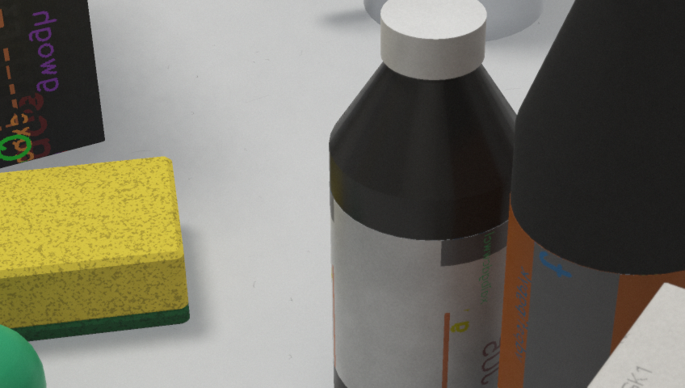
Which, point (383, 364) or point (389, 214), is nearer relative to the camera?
point (389, 214)

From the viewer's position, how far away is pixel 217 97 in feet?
2.133

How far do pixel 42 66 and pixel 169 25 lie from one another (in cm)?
12.6

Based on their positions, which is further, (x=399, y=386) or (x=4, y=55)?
(x=4, y=55)

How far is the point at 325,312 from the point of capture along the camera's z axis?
52.7 centimetres

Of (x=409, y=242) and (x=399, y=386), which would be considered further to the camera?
(x=399, y=386)

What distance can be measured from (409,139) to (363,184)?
0.76 inches

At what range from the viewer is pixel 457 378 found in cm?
45.3

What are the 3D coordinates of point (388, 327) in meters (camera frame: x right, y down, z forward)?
(0.014, 0.041, 0.443)

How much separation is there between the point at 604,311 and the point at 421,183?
71mm

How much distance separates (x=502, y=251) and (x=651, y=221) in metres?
0.090

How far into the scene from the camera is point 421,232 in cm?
41.9

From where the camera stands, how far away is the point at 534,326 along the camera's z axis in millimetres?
383

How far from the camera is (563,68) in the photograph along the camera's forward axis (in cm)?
35.0

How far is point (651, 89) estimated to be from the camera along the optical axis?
338 mm

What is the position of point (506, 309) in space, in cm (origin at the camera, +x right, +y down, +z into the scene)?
(4.5, 3.1, 39.7)

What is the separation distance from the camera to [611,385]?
0.828 feet
